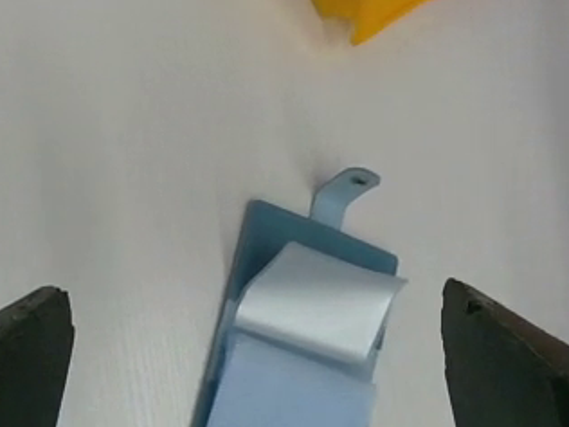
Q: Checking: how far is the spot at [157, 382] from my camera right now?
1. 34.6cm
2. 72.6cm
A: 1.
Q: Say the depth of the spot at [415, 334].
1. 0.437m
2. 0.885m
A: 1.
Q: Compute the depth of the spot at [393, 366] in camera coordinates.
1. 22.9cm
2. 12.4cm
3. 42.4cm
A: 3.
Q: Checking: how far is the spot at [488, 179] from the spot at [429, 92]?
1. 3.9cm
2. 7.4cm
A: 2.
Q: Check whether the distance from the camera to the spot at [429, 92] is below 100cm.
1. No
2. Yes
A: 2.
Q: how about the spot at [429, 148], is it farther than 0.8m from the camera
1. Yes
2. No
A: 2.
